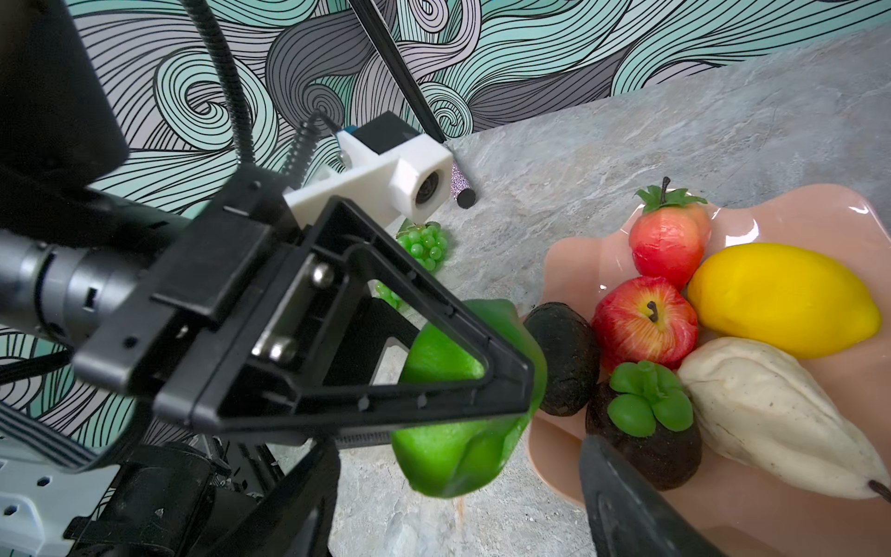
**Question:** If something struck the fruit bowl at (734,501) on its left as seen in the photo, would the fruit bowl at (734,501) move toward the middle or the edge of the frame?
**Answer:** The edge

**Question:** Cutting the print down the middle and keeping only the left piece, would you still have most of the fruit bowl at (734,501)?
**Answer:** No

